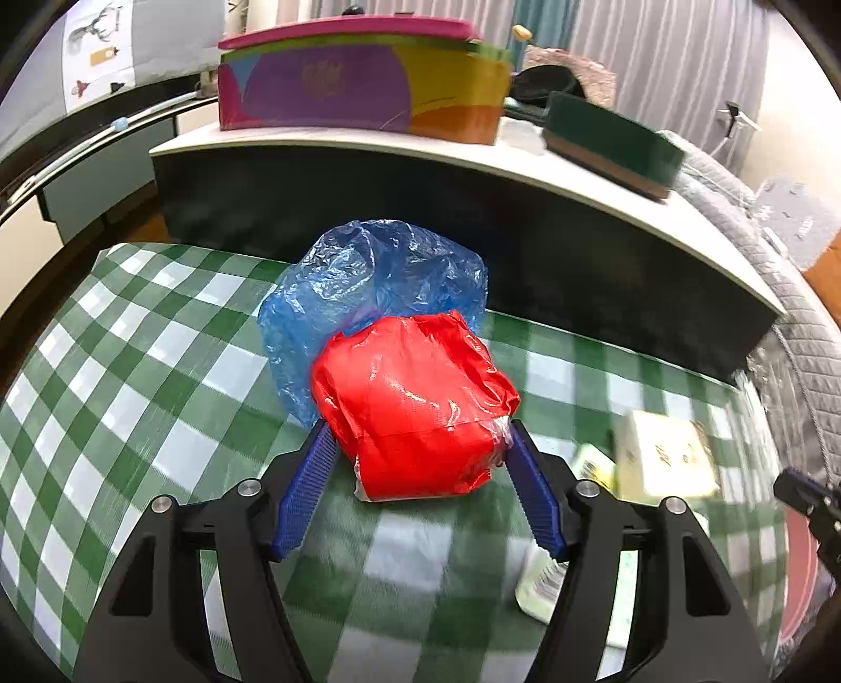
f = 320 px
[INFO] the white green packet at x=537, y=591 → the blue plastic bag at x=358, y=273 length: 15.1 cm
